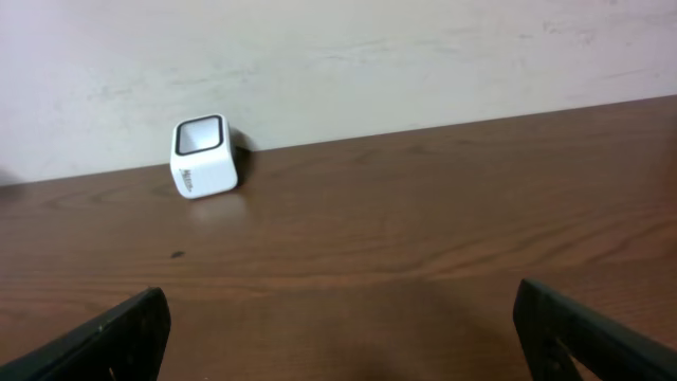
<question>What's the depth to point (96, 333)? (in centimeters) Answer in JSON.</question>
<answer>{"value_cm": 7.1}</answer>
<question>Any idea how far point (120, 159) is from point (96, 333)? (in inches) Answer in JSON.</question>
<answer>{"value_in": 27.0}</answer>
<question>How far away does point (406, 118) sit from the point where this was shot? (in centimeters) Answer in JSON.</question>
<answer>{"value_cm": 59.1}</answer>
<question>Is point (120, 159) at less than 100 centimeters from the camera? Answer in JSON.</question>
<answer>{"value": true}</answer>
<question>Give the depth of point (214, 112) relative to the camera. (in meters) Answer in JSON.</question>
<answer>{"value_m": 0.596}</answer>
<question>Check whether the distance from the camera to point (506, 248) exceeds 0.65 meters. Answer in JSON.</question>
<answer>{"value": false}</answer>
